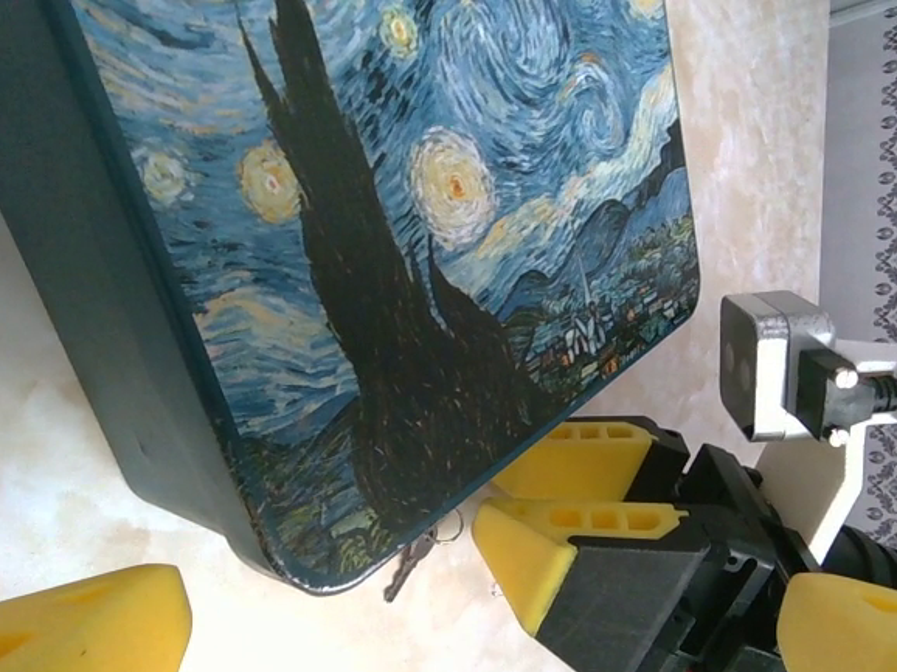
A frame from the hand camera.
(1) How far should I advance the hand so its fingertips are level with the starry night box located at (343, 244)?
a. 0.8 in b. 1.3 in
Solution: b
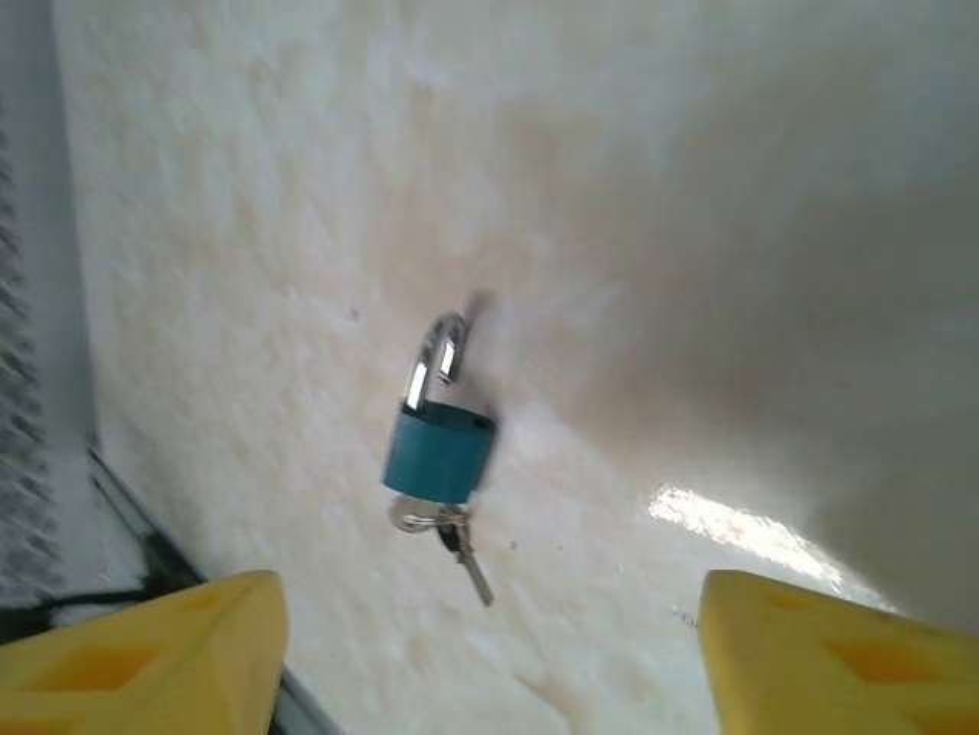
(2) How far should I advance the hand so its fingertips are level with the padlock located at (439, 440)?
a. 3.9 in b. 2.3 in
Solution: b
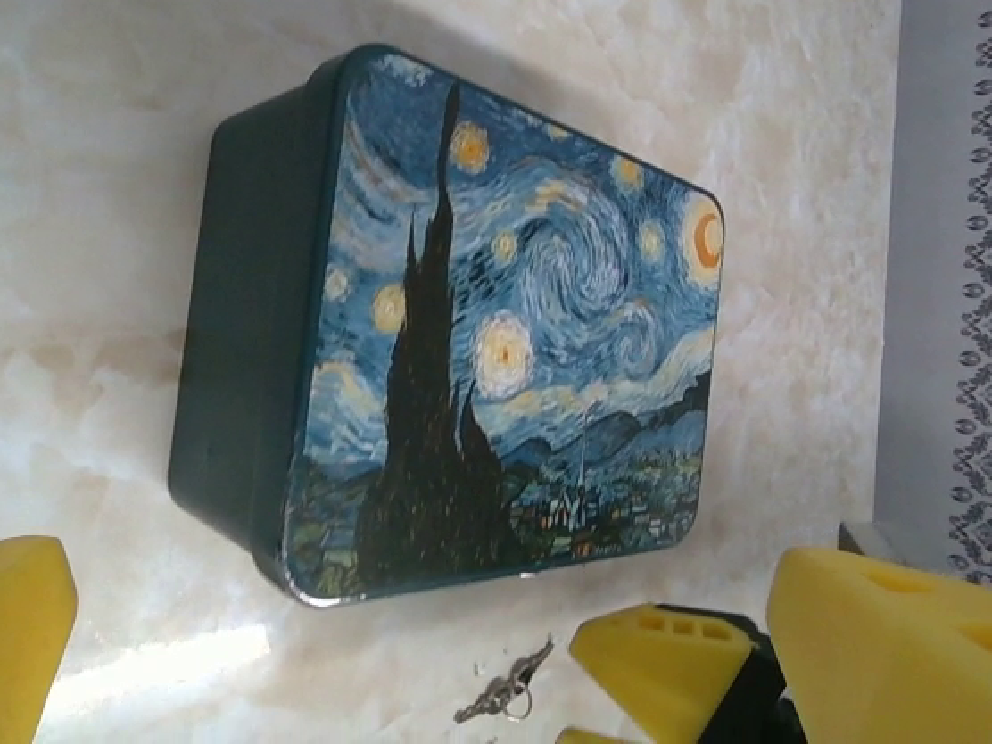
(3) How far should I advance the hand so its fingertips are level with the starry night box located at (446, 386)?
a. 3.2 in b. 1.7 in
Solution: a
